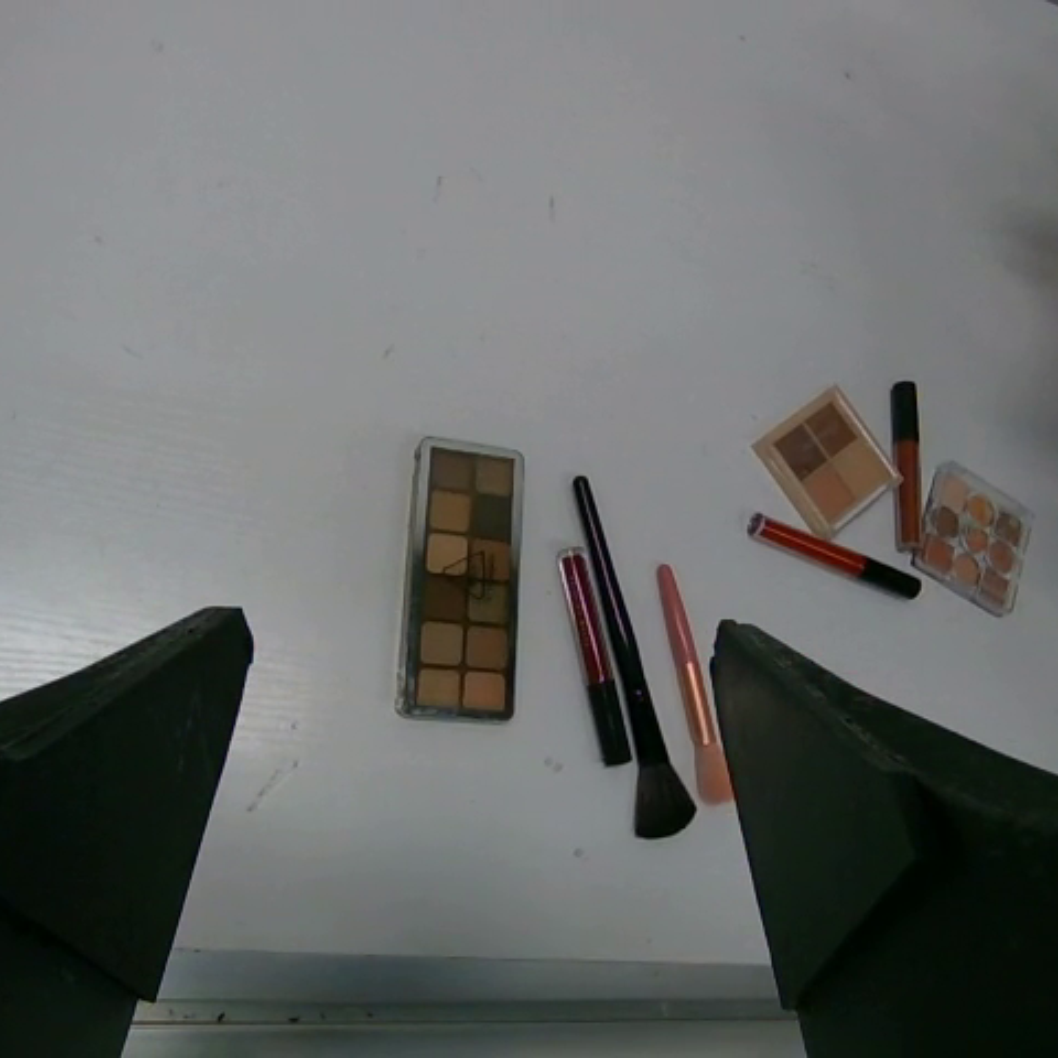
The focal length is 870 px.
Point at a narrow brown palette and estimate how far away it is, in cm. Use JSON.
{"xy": [463, 578], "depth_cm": 39.9}
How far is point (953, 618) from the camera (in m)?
0.485
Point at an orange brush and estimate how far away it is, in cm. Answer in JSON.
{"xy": [691, 679], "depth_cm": 42.1}
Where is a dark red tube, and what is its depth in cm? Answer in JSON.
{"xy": [591, 655], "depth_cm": 40.8}
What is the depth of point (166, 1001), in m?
0.328
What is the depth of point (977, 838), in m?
0.068
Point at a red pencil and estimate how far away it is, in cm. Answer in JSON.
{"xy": [832, 556], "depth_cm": 46.2}
